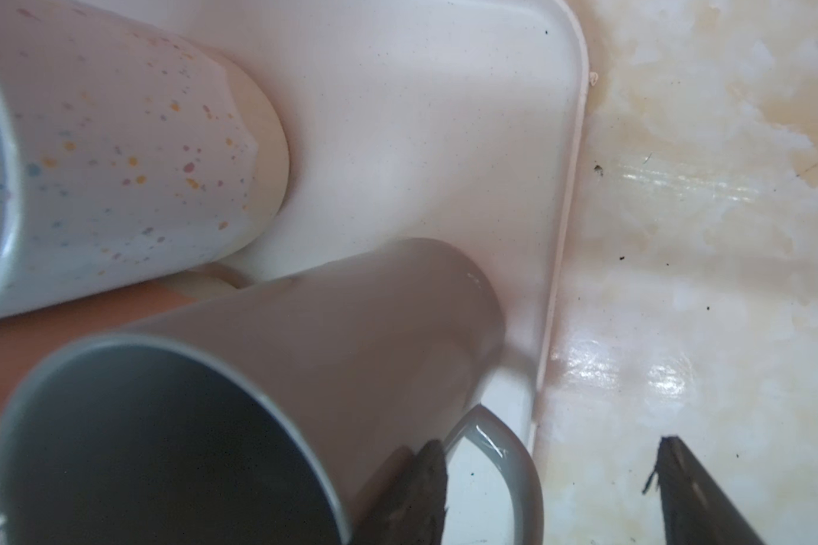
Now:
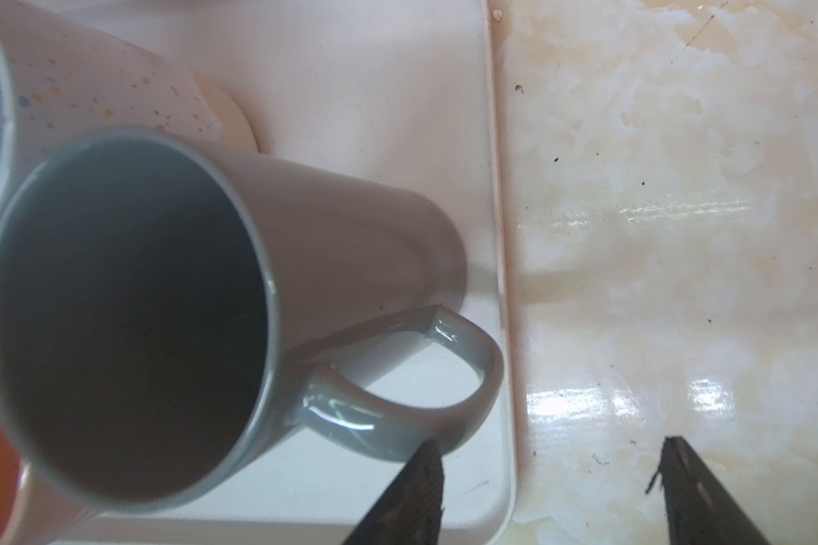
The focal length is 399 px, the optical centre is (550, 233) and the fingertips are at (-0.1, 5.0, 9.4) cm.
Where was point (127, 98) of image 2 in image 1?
[155, 136]
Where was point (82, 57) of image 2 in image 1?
[102, 89]
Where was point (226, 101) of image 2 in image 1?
[256, 98]
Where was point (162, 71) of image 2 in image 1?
[193, 83]
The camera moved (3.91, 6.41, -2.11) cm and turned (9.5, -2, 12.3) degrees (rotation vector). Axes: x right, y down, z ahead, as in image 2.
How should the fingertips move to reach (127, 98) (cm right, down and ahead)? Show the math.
Match in image 1: (155, 136)
Lens distortion: small
Without the rotation = (155, 136) rotated by (-9.5, 2, -12.3) degrees = (181, 286)
Shift in y = 286 - 98 = 188 px
Pixels from centre = 286 - 233 = 53 px
Depth = (focal length · move down - pixels from centre · move ahead) / shift = (399 · 6.41 - 53 · (-2.11)) / 188 = (2557.59 - (-111.83)) / 188 = 2669.42 / 188 = 14.2 cm
Right of the camera ≈ -15.1 cm
Down from the camera ≈ -4.5 cm
Offset = (right, down, depth) - fingertips = (-15.1, -4.5, 14.2) - (-0.1, 5.0, 9.4) = (-15.0, -9.5, 4.8) cm
Is that point where the fingertips would close? no
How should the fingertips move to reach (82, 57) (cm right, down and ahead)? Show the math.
Match in image 1: (102, 89)
Lens distortion: small
Without the rotation = (102, 89) rotated by (-9.5, 2, -12.3) degrees = (131, 253)
Shift in y = 253 - 57 = 196 px
Pixels from centre = 253 - 233 = 20 px
Depth = (focal length · move down - pixels from centre · move ahead) / shift = (399 · 6.41 - 20 · (-2.11)) / 196 = (2557.59 - (-42.2)) / 196 = 2599.79 / 196 = 13.3 cm
Right of the camera ≈ -15.7 cm
Down from the camera ≈ -5.5 cm
Offset = (right, down, depth) - fingertips = (-15.7, -5.5, 13.3) - (-0.1, 5.0, 9.4) = (-15.6, -10.5, 3.9) cm
Is that point where the fingertips would close? no
